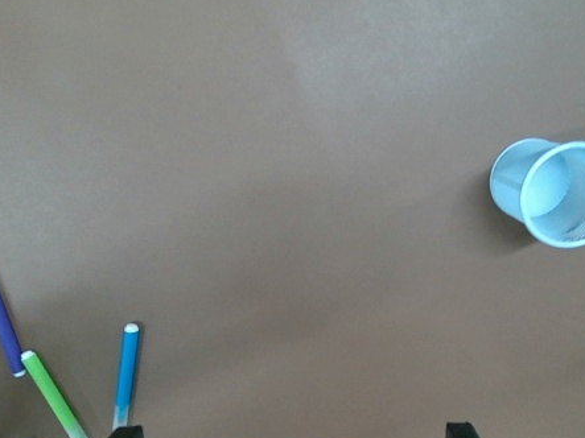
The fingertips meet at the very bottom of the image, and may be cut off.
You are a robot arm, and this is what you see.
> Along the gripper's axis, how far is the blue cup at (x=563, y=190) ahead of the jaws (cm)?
36
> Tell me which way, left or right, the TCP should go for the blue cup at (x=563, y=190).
right
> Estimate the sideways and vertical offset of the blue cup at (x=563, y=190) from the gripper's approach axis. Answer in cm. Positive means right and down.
[25, -8]
